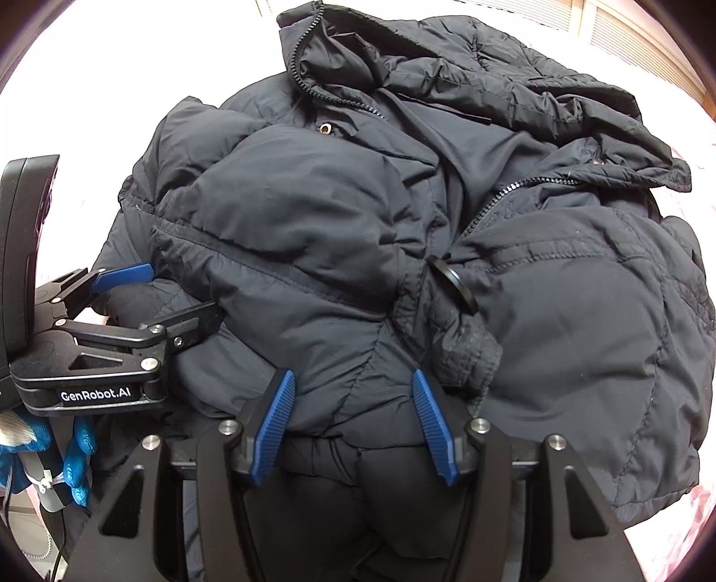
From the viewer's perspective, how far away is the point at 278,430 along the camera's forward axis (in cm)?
8.7

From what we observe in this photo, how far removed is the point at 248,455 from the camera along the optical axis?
0.211 ft

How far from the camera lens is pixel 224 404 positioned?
112mm

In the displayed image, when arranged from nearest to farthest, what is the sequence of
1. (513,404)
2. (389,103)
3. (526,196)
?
(513,404), (526,196), (389,103)

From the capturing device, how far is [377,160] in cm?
12.6

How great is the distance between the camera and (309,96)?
0.575 ft

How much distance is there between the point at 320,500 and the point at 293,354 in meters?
0.07

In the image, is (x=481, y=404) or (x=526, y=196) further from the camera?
(x=526, y=196)

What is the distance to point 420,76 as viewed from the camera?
18.3 cm

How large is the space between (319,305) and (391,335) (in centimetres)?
3.4

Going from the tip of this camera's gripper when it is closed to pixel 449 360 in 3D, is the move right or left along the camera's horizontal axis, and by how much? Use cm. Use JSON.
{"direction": "right", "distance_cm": 3.5}

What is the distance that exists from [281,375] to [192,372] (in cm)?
5.1

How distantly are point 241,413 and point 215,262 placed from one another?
77 mm

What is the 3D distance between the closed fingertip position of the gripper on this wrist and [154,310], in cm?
12.3

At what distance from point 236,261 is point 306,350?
55 millimetres

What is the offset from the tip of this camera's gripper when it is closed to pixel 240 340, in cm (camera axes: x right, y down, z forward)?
(-5.9, -1.6, 0.2)

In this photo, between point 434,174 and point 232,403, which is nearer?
point 232,403

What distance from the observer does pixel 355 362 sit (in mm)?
116

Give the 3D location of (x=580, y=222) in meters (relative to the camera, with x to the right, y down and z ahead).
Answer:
(0.098, -0.034, 0.085)

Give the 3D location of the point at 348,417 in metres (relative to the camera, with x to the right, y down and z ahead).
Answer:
(-0.003, 0.050, 0.111)

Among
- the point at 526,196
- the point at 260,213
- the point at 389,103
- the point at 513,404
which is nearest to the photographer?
the point at 513,404

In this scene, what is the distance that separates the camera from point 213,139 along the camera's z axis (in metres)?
0.13

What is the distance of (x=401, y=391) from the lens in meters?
0.11

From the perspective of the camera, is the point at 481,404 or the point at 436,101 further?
the point at 436,101

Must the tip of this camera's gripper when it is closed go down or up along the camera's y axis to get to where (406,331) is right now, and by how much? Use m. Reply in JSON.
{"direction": "up", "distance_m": 0.024}

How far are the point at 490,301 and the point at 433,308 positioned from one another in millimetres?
24

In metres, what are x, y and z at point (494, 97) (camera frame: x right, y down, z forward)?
(0.121, -0.176, 0.165)
